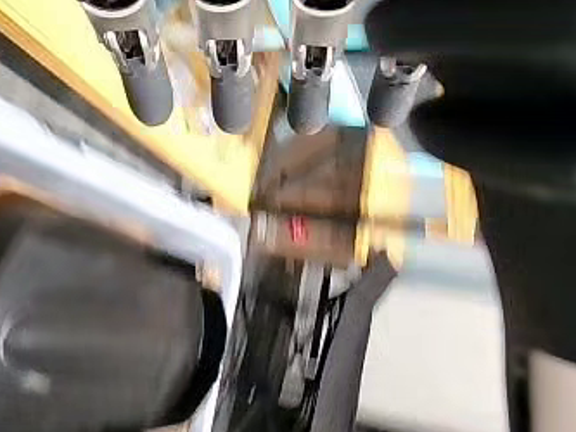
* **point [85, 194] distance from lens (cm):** 30.3
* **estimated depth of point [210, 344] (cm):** 42.7
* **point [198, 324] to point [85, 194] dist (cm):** 15.2
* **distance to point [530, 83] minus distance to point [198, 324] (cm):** -35.4
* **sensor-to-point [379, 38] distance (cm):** 7.1
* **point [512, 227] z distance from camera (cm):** 6.0
